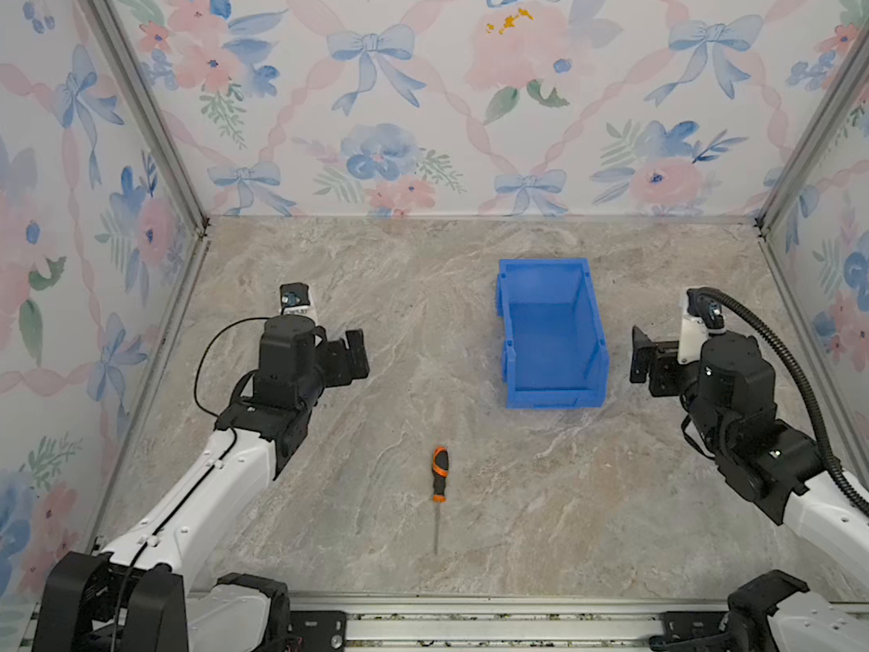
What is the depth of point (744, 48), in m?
0.97
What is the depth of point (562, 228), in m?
1.22
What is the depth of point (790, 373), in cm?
51.9
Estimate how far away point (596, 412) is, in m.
0.96
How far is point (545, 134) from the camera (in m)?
1.10
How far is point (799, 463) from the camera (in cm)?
56.6
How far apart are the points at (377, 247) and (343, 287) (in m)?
0.11
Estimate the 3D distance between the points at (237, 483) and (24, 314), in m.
0.42
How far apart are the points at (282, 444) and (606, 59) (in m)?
0.79
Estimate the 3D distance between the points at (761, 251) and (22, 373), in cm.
124.8
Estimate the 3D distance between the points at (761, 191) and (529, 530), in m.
0.82
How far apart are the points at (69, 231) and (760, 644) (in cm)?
102.8
